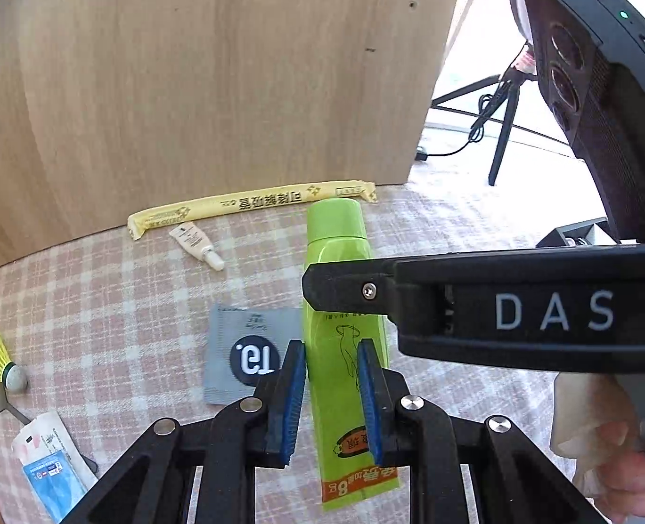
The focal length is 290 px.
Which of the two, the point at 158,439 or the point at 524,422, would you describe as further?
the point at 524,422

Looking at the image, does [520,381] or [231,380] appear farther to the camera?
[520,381]

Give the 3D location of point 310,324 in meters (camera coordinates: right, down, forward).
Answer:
(-0.005, 0.025, 0.115)

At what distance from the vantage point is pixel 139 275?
0.215 metres

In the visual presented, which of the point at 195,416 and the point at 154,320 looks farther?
the point at 154,320

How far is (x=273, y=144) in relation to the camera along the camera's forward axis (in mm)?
241

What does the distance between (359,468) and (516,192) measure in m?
0.473

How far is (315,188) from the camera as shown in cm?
28.3

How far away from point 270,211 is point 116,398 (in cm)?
21.8

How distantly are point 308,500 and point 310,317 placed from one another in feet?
0.484

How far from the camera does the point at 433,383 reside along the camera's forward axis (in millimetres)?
212

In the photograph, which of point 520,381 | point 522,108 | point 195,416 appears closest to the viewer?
point 195,416

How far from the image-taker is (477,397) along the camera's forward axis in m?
0.210

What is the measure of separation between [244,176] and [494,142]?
1.655 feet

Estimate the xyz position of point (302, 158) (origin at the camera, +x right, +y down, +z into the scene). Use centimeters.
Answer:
(-2.0, -9.8, 26.1)

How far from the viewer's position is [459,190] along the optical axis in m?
0.354

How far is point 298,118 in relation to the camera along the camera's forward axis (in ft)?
0.750

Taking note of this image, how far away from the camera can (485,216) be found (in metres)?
0.337

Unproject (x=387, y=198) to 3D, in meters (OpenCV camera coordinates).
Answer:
(0.072, -0.072, 0.314)

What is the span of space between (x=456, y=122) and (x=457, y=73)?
0.095m

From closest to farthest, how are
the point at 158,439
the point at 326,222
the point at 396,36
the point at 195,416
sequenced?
the point at 158,439 → the point at 326,222 → the point at 195,416 → the point at 396,36

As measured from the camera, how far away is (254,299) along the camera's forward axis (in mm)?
225

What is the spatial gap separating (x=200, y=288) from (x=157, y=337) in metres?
0.055
